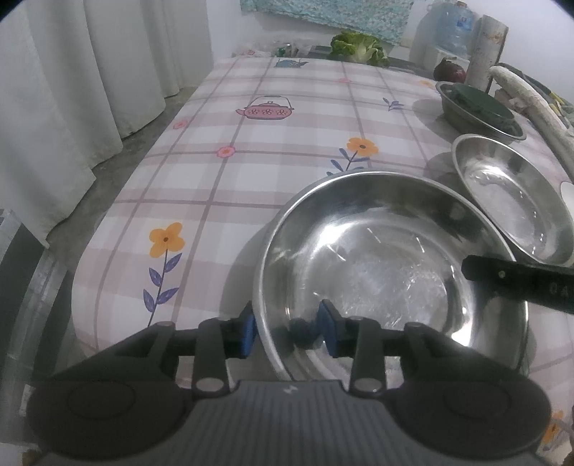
Q: Does pixel (x=291, y=49) lie beyond 1 meter of the camera?
A. No
B. Yes
A: B
Q: Does pixel (x=305, y=207) lie beyond 0.46 meters of the camera?
A. Yes
B. No
A: B
Q: Does the table at (x=251, y=161) lie beyond 0.6 meters of the camera?
A. No
B. Yes
A: A
Q: Does pixel (x=212, y=371) lie beyond 0.09 meters of the camera?
A. No
B. Yes
A: A
